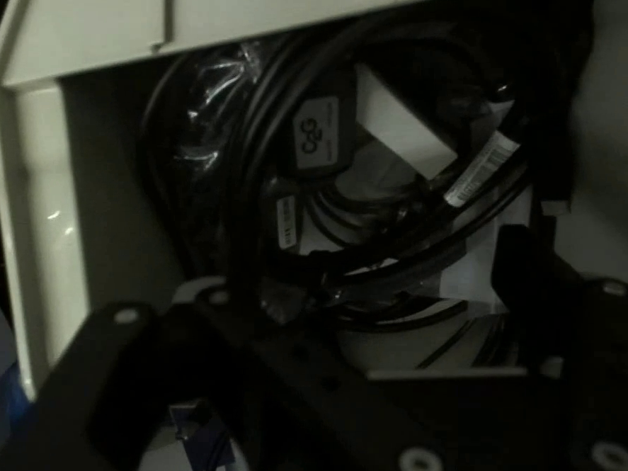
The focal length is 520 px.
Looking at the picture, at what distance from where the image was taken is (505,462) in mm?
78

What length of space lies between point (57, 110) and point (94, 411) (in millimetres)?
97

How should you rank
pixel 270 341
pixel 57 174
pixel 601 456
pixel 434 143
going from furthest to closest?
pixel 434 143, pixel 57 174, pixel 270 341, pixel 601 456

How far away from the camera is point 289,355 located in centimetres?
9.2

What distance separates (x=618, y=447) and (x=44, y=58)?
6.38 inches

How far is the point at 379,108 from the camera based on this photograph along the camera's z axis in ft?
0.612

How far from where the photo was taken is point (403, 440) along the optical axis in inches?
2.80

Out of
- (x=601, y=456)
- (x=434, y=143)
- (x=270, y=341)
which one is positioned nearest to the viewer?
(x=601, y=456)

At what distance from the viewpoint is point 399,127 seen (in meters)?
0.191

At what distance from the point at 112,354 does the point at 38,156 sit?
0.078 meters

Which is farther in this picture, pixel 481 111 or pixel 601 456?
pixel 481 111

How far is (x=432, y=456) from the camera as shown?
0.071 meters

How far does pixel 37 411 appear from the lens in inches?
3.36

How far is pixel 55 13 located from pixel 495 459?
0.163 m

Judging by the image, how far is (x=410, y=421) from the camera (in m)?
0.075

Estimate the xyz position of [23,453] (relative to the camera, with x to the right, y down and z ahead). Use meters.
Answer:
(-0.043, 0.033, 0.077)

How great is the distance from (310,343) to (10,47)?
0.418 ft

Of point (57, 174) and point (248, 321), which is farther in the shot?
point (57, 174)

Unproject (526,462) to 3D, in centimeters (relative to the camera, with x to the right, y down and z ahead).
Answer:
(3.1, 3.3, 7.7)

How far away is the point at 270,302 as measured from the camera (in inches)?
8.33

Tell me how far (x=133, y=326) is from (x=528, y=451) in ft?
0.249

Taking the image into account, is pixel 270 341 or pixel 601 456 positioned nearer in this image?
pixel 601 456

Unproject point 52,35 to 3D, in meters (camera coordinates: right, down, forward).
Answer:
(-0.077, -0.059, 0.150)
